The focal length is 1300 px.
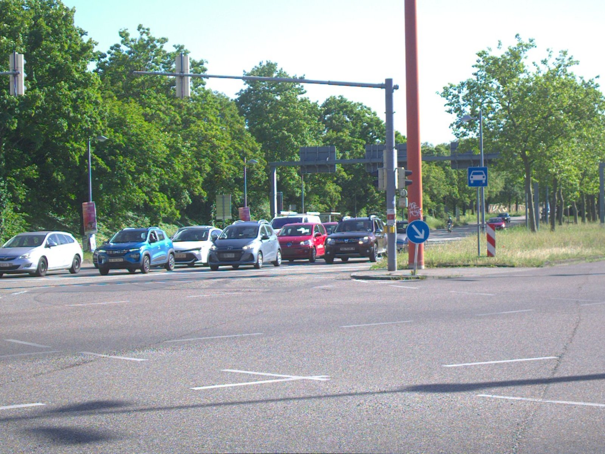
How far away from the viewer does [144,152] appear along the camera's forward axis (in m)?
68.7

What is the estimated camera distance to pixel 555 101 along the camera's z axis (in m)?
69.4

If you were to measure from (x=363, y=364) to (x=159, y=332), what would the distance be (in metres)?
4.49

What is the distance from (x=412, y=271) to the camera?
32155mm

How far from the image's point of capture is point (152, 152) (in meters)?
73.7

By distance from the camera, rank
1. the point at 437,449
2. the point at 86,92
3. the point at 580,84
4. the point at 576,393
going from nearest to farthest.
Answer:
the point at 437,449, the point at 576,393, the point at 86,92, the point at 580,84

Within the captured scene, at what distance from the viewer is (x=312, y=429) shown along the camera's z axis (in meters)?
9.14

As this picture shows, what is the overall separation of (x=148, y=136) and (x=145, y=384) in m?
58.9

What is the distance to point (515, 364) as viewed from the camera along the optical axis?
13194 mm

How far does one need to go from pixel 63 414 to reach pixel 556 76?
63.4 metres

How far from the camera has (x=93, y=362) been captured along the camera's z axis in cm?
1342

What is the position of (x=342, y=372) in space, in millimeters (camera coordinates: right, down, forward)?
(386, 1385, 12390)

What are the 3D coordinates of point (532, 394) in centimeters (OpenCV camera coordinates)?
(192, 138, 1083)

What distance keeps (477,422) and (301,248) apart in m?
38.1

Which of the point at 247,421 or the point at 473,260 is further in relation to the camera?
the point at 473,260

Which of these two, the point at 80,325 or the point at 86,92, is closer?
the point at 80,325

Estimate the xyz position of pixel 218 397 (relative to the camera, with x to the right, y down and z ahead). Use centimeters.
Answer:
(-69, 139, 1067)

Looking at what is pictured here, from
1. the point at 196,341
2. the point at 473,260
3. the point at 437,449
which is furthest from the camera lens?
the point at 473,260

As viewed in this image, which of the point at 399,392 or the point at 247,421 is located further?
the point at 399,392

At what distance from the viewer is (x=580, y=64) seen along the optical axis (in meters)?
69.5

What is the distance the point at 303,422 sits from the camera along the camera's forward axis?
9559mm

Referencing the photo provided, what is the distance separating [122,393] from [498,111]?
6463 cm

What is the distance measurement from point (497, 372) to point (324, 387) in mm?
2044
